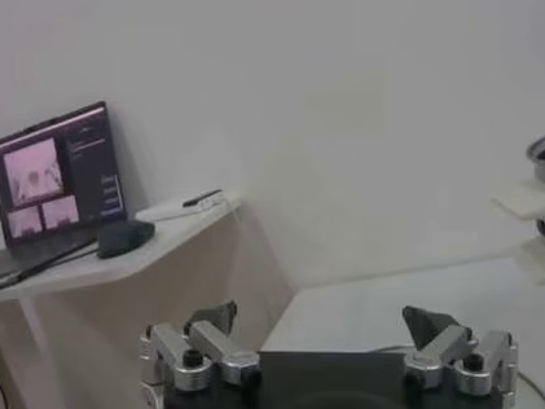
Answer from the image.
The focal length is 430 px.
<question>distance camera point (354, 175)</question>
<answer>0.755 m or so.</answer>
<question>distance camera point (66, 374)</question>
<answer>1.153 m or so.</answer>
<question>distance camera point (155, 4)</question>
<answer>0.823 m or so.</answer>
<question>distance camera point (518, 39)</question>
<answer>0.614 m or so.</answer>
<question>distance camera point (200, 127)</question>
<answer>0.846 m or so.</answer>
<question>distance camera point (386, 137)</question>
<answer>0.720 m or so.</answer>
